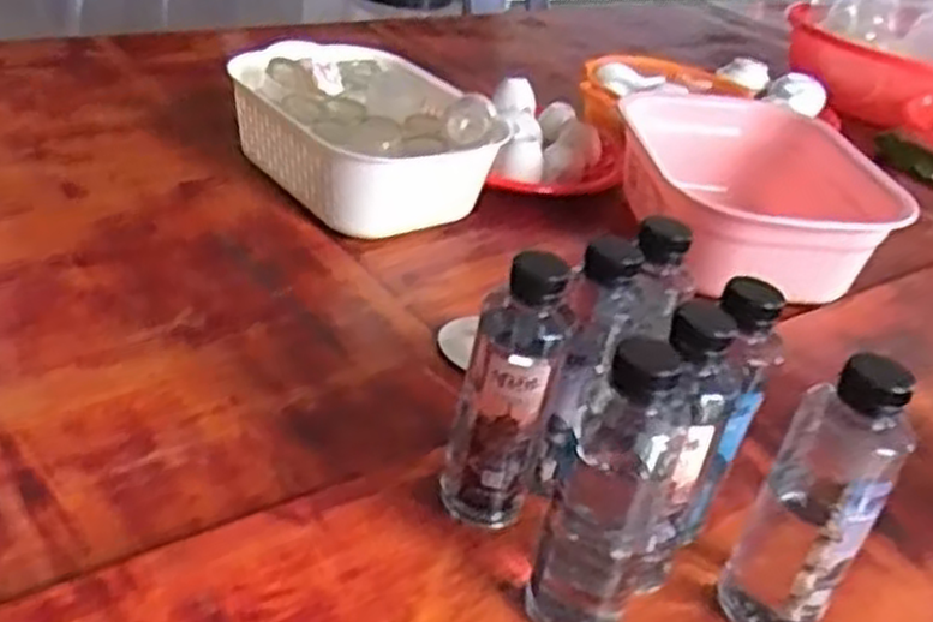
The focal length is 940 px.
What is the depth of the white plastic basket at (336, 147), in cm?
97.1
